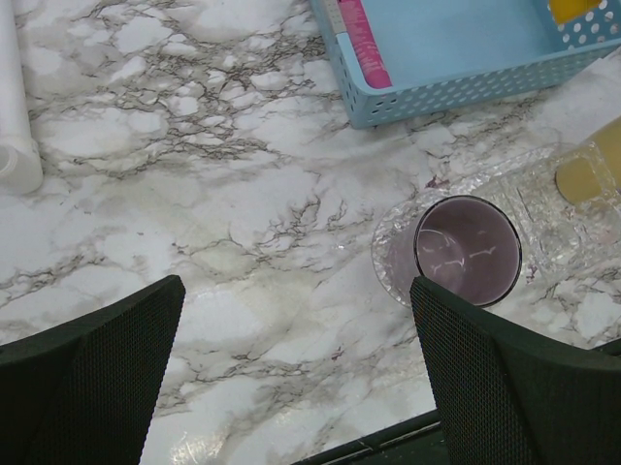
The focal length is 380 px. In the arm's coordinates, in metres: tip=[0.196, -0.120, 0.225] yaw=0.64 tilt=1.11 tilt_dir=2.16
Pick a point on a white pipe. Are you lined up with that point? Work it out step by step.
White pipe: pixel (20, 162)
Going straight down, the gripper lands at: (282, 311)
Error right in the picture ≈ -0.225 m
Error up in the picture ≈ 0.121 m
Picture right, in the arm's axes = (cos(yaw), sin(yaw)) = (cos(0.64), sin(0.64)) = (0.802, 0.597)
Picture up, in the arm's axes = (-sin(yaw), cos(yaw)) = (-0.597, 0.802)
Move = error right × picture right + error up × picture up = -0.225 × (0.802, 0.597) + 0.121 × (-0.597, 0.802) = (-0.253, -0.037) m
New position = tip + move = (0.196, -0.120) + (-0.253, -0.037) = (-0.057, -0.157) m
Length of the move = √((-0.253)² + (-0.037)²) = 0.256 m
Lined up (within 0.02 m)? 0.256 ≥ 0.02, so no
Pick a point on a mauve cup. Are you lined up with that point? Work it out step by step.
Mauve cup: pixel (462, 244)
Going straight down, the gripper lands at: (282, 311)
Error right in the picture ≈ 0.170 m
Error up in the picture ≈ 0.061 m
Picture right, in the arm's axes = (cos(yaw), sin(yaw)) = (cos(0.64), sin(0.64)) = (0.802, 0.597)
Picture up, in the arm's axes = (-sin(yaw), cos(yaw)) = (-0.597, 0.802)
Move = error right × picture right + error up × picture up = 0.170 × (0.802, 0.597) + 0.061 × (-0.597, 0.802) = (0.100, 0.150) m
New position = tip + move = (0.196, -0.120) + (0.100, 0.150) = (0.296, 0.030) m
Length of the move = √(0.100² + 0.150²) = 0.180 m
Lined up (within 0.02 m)? 0.180 ≥ 0.02, so no
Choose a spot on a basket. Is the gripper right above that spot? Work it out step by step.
Basket: pixel (453, 53)
Going straight down, the gripper lands at: (282, 311)
Error right in the picture ≈ 0.191 m
Error up in the picture ≈ 0.289 m
Picture right, in the arm's axes = (cos(yaw), sin(yaw)) = (cos(0.64), sin(0.64)) = (0.802, 0.597)
Picture up, in the arm's axes = (-sin(yaw), cos(yaw)) = (-0.597, 0.802)
Move = error right × picture right + error up × picture up = 0.191 × (0.802, 0.597) + 0.289 × (-0.597, 0.802) = (-0.019, 0.346) m
New position = tip + move = (0.196, -0.120) + (-0.019, 0.346) = (0.177, 0.226) m
Length of the move = √((-0.019)² + 0.346²) = 0.347 m
Lined up (within 0.02 m)? 0.347 ≥ 0.02, so no
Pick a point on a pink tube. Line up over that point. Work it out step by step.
Pink tube: pixel (352, 14)
Going straight down, the gripper lands at: (282, 311)
Error right in the picture ≈ 0.071 m
Error up in the picture ≈ 0.322 m
Picture right, in the arm's axes = (cos(yaw), sin(yaw)) = (cos(0.64), sin(0.64)) = (0.802, 0.597)
Picture up, in the arm's axes = (-sin(yaw), cos(yaw)) = (-0.597, 0.802)
Move = error right × picture right + error up × picture up = 0.071 × (0.802, 0.597) + 0.322 × (-0.597, 0.802) = (-0.135, 0.301) m
New position = tip + move = (0.196, -0.120) + (-0.135, 0.301) = (0.061, 0.181) m
Length of the move = √((-0.135)² + 0.301²) = 0.330 m
Lined up before moving (within 0.02 m)? 0.330 ≥ 0.02, so no
